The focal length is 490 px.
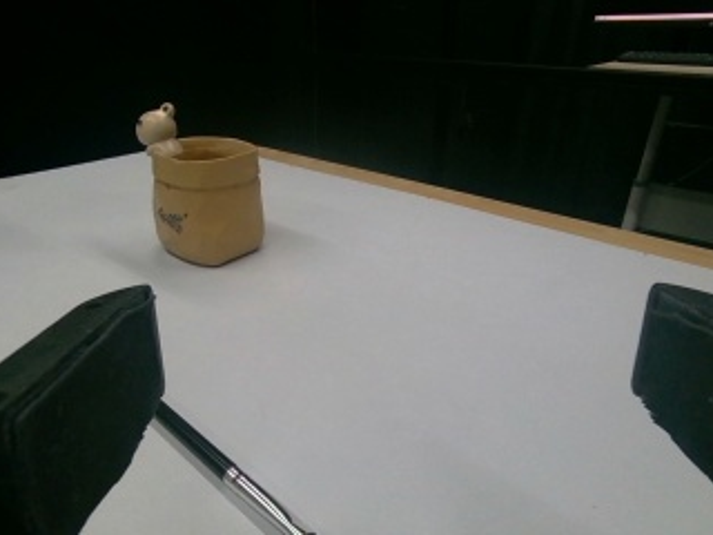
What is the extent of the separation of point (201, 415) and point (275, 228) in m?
0.224

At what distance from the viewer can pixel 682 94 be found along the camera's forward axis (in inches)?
39.62

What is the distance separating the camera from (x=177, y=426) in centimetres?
20.9

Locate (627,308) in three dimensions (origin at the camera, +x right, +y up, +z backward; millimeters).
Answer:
(173, -26, -311)

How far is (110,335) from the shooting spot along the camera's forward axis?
0.233 feet

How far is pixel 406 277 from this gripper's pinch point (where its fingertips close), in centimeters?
23.1

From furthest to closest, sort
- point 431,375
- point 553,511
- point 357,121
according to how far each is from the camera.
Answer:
point 357,121 → point 431,375 → point 553,511

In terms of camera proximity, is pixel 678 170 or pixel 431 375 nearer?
pixel 431 375

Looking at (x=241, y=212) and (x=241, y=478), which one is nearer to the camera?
(x=241, y=478)

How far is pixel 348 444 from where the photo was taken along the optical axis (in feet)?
0.673

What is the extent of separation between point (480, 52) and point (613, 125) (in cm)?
63.0

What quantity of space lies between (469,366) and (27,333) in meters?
0.245

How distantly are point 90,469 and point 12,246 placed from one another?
0.389 meters

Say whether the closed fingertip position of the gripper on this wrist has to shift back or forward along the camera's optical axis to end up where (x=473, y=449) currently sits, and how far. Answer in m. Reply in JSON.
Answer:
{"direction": "forward", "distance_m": 0.092}

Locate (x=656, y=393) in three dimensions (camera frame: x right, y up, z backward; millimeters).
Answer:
(50, -21, -81)

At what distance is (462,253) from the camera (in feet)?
1.254

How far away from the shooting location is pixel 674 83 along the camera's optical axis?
3.313 ft

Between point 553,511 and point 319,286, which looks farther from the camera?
point 319,286

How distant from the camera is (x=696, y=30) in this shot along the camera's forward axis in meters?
1.347

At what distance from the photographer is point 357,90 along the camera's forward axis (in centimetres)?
148.9

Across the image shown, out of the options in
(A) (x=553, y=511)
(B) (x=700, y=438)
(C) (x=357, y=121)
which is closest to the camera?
(B) (x=700, y=438)

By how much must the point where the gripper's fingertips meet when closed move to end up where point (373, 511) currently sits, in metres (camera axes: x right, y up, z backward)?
(-0.001, -0.083, -0.064)

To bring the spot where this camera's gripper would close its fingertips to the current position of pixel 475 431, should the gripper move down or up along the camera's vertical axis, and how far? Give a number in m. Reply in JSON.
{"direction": "down", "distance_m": 0.066}

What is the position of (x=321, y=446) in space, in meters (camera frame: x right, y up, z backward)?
(-0.015, -0.075, -0.203)

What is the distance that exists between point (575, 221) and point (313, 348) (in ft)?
1.153

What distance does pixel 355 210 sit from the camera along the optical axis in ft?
1.523

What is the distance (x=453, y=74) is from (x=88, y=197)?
1.052 meters
